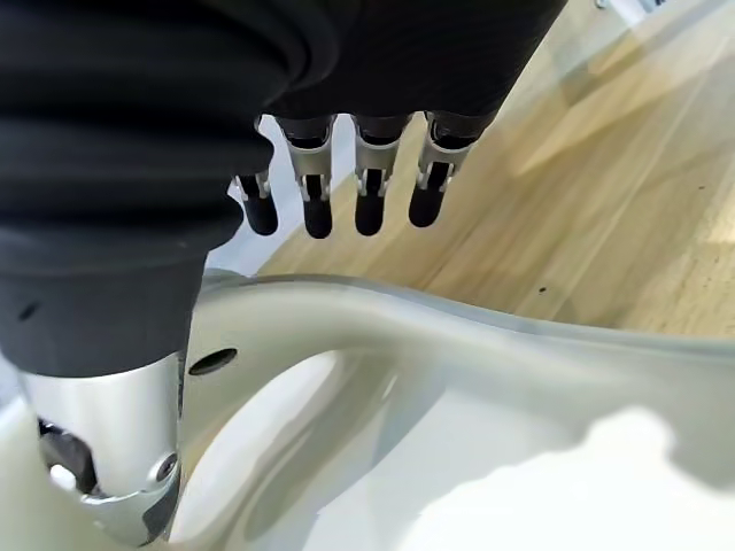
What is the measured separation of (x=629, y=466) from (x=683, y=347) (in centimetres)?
4.6

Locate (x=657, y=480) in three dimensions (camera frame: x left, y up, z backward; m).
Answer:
(-0.088, -0.054, -0.103)

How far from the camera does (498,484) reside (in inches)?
4.92

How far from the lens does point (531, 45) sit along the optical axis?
71 millimetres

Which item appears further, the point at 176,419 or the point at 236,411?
the point at 236,411

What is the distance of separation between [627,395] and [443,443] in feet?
0.210

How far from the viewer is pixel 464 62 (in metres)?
0.069

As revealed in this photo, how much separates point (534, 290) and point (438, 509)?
96mm

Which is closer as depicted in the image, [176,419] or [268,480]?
[176,419]

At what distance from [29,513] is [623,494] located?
16.6 centimetres

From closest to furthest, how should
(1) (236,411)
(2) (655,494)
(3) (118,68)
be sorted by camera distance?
1. (3) (118,68)
2. (2) (655,494)
3. (1) (236,411)

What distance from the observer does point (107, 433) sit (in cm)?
6.1

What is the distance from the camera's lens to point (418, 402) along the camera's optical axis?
0.462 feet

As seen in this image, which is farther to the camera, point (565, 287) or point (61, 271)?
point (565, 287)

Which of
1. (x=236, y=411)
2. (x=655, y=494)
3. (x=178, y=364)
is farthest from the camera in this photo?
(x=236, y=411)

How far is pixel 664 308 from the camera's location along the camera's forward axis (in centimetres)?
12.7

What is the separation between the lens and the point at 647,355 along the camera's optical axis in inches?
4.88

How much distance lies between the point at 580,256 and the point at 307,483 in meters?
0.146

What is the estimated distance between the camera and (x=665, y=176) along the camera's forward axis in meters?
0.152

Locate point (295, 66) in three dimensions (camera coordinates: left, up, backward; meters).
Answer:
(0.008, 0.033, -0.052)

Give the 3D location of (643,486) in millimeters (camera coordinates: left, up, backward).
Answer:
(-85, -56, -104)

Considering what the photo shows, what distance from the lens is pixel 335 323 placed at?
12.4cm

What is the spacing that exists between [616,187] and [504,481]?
0.135 metres
